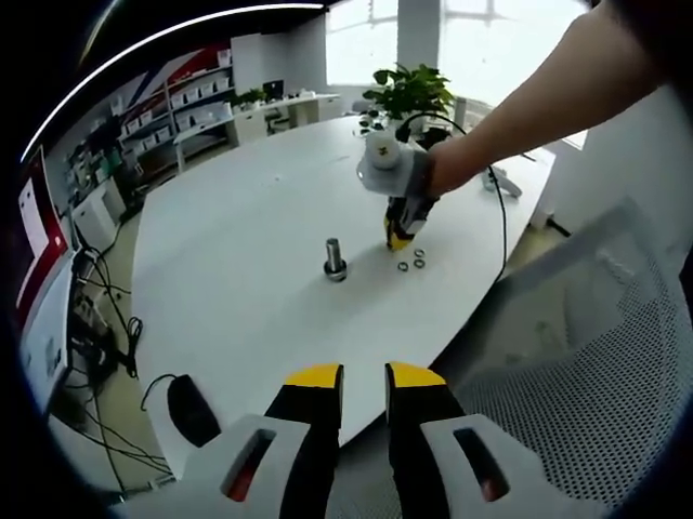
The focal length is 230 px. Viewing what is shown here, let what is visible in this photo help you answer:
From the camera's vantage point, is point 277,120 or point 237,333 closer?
point 237,333

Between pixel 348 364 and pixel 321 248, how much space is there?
21.5cm

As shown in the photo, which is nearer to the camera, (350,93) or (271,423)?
(271,423)

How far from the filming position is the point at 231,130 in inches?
99.36

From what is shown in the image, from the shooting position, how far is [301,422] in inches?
2.43

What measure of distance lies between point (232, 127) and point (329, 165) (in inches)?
110.82

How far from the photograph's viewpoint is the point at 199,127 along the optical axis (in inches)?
83.92

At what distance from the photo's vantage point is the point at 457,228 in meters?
0.443

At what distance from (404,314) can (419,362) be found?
7.4cm

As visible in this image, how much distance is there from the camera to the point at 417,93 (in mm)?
749

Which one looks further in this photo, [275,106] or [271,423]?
[275,106]

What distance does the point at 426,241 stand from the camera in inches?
16.32

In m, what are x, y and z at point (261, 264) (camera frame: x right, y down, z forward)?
(-0.174, 0.003, 0.378)

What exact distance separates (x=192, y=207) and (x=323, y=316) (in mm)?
570

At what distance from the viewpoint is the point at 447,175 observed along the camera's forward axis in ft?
0.825

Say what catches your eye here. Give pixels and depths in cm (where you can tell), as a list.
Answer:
- threaded stud (336,257): 32.6 cm
- potted plant (407,89): 76.9 cm
- black mouse (193,409): 18.4 cm
- white table (249,238): 42.8 cm
- mesh chair (606,357)

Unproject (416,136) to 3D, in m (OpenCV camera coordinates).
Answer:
(0.259, -0.583, 0.924)

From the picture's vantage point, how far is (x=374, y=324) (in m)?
0.300
